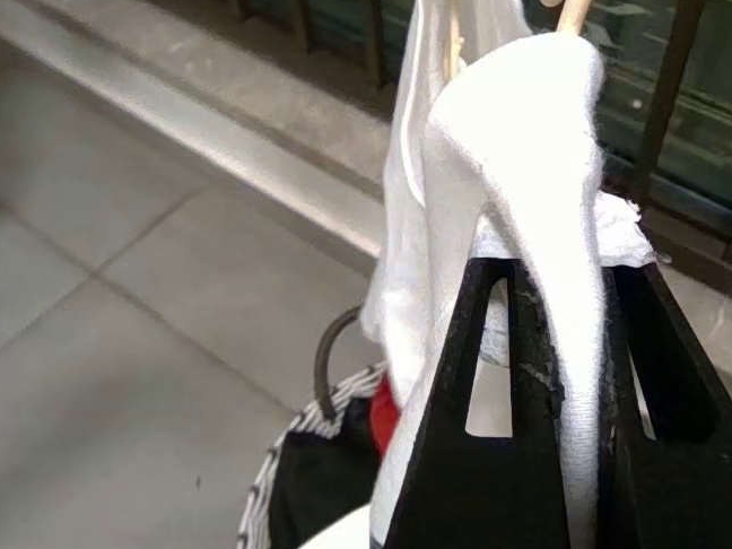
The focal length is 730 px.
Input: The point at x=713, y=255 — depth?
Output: Roughly 747 mm.
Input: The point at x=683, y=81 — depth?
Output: Roughly 684 mm.
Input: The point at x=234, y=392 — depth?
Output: Roughly 1090 mm.
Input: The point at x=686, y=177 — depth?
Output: Roughly 755 mm.
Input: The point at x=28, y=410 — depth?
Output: Roughly 1125 mm.
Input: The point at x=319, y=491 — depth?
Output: Roughly 650 mm.
